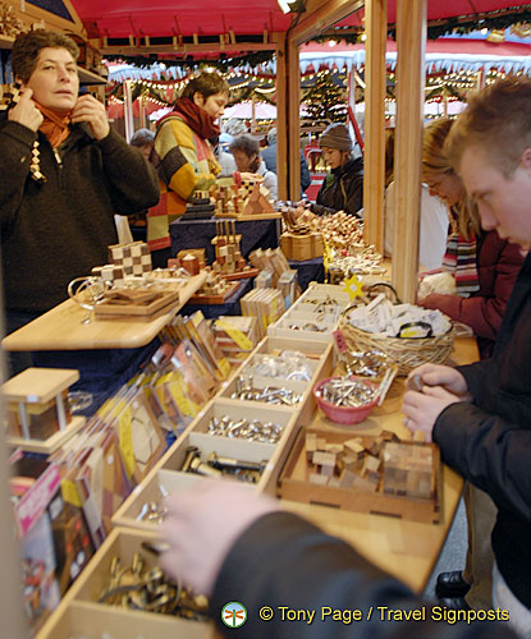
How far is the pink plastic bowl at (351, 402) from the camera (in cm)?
166.6
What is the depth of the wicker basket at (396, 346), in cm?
191.4
